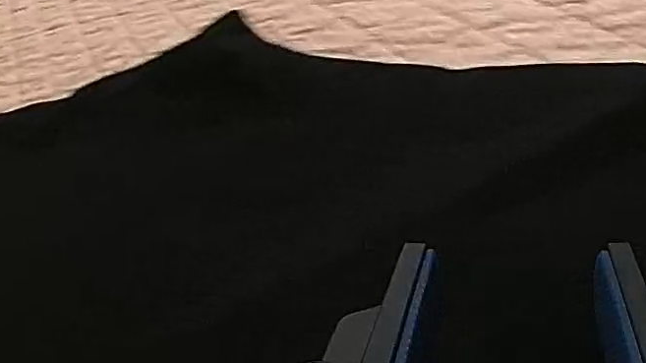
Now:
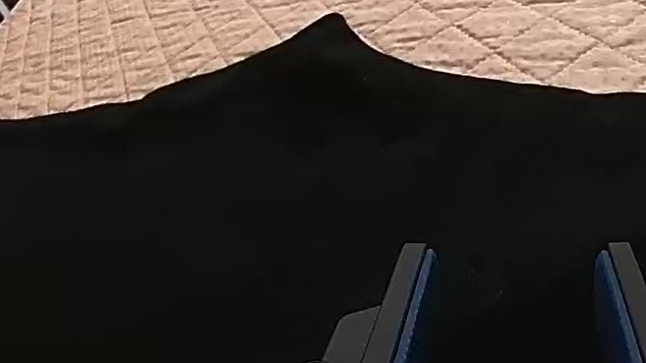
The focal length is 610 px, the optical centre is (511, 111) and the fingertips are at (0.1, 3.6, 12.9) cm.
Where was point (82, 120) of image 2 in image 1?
[18, 120]
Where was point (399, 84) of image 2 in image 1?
[285, 70]
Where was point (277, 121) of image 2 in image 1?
[183, 109]
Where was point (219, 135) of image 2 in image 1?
[134, 124]
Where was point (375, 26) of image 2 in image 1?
[273, 21]
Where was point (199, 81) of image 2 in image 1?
[118, 78]
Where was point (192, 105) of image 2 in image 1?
[112, 100]
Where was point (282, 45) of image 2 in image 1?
[192, 42]
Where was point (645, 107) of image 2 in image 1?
[504, 84]
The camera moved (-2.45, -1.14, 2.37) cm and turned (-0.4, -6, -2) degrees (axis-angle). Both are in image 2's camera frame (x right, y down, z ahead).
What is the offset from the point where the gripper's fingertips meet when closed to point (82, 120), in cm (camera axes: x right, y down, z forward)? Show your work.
Same point in image 1: (18, 120)
Lens distortion: too large to triangulate
Estimated depth ≈ 26.3 cm
Right of the camera ≈ -22.7 cm
Down from the camera ≈ 0.5 cm
Offset = (right, down, depth) − fingertips = (-22.7, 0.5, 26.3) − (0.1, 3.6, 12.9) = (-22.8, -3.1, 13.4) cm
Between the fingers? no
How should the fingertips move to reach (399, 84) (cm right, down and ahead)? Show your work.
Same point in image 1: (285, 70)
Lens distortion: too large to triangulate
Estimated depth ≈ 21.3 cm
Right of the camera = (x − centre x) × depth ÷ focal length = (399 − 511) × 21.3 ÷ 610 = -3.9 cm
Down from the camera = (y − centre y) × depth ÷ focal length = (84 − 111) × 21.3 ÷ 610 = -0.9 cm
Offset = (right, down, depth) − fingertips = (-3.9, -0.9, 21.3) − (0.1, 3.6, 12.9) = (-4.0, -4.5, 8.4) cm
Between the fingers? no
